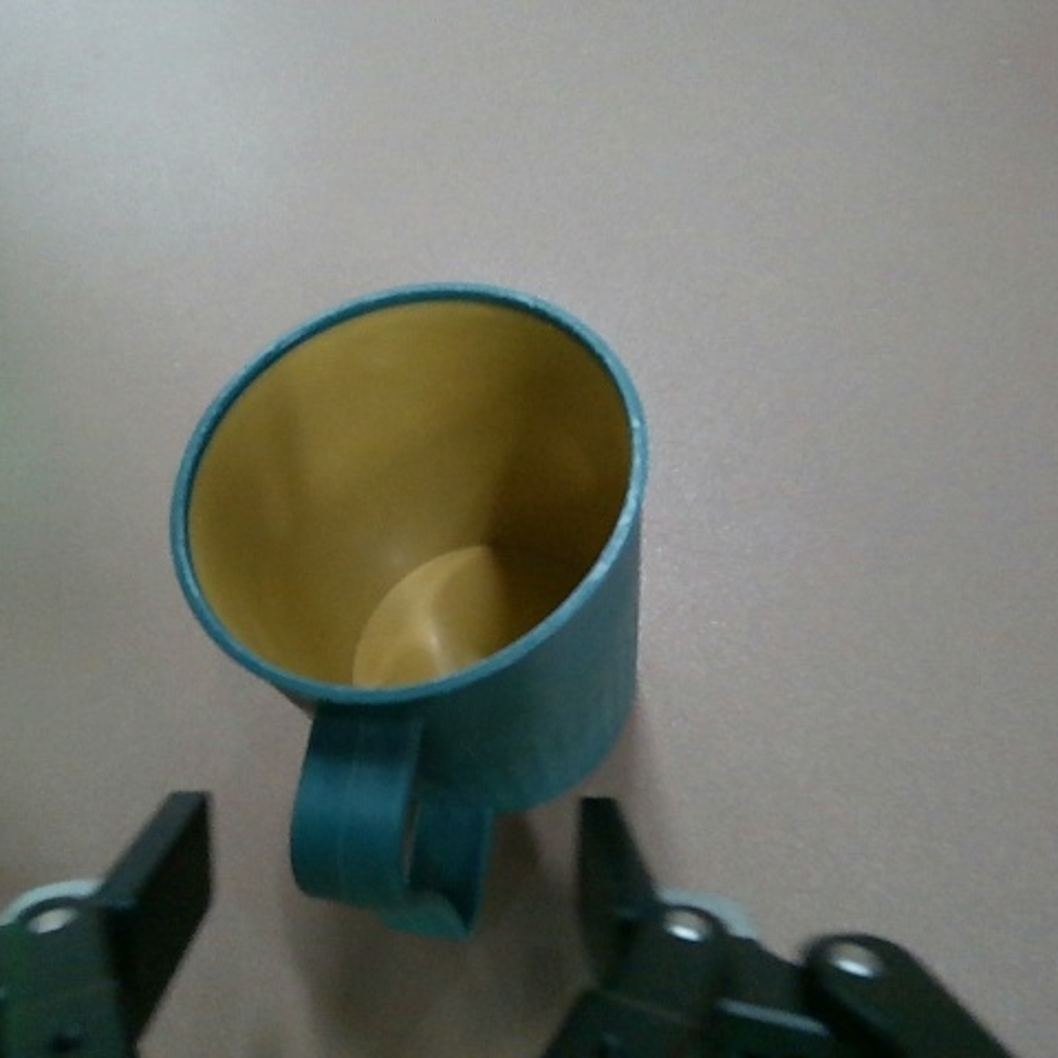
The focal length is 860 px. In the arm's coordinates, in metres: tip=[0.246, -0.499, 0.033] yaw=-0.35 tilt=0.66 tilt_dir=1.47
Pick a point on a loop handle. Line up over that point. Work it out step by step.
Loop handle: at (386, 838)
Going straight down, the gripper lands at: (394, 861)
Offset right in the image ~ 0.009 m
Offset up in the image ~ -0.005 m (measured in the arm's xy plane; from this camera angle, the point appears above the landing spot)
Image right, in the arm's axes = (cos(yaw), sin(yaw)) = (cos(-0.35), sin(-0.35)) = (0.939, -0.343)
Image up, in the arm's axes = (-sin(yaw), cos(yaw)) = (0.343, 0.939)
Move = offset right * image right + offset up * image up = 0.009 * (0.939, -0.343) + (-0.005) * (0.343, 0.939) = (0.007, -0.008) m
Target = tip + move = (0.246, -0.499) + (0.007, -0.008) = (0.253, -0.507) m
Distance to move = sqrt(0.007**2 + (-0.008)**2) = 0.011 m
Already lined up (within 0.02 m)? 0.011 < 0.02, so yes
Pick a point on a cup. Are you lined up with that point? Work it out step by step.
Cup: at (408, 541)
Going straight down, the gripper lands at: (394, 861)
Offset right in the image ~ -0.003 m
Offset up in the image ~ 0.084 m
Image right, in the arm's axes = (cos(yaw), sin(yaw)) = (cos(-0.35), sin(-0.35)) = (0.939, -0.343)
Image up, in the arm's axes = (-sin(yaw), cos(yaw)) = (0.343, 0.939)
Move = offset right * image right + offset up * image up = -0.003 * (0.939, -0.343) + 0.084 * (0.343, 0.939) = (0.026, 0.080) m
Target = tip + move = (0.246, -0.499) + (0.026, 0.080) = (0.272, -0.419) m
Distance to move = sqrt(0.026**2 + 0.080**2) = 0.084 m
Lined up (within 0.02 m)? 0.084 >= 0.02, so no
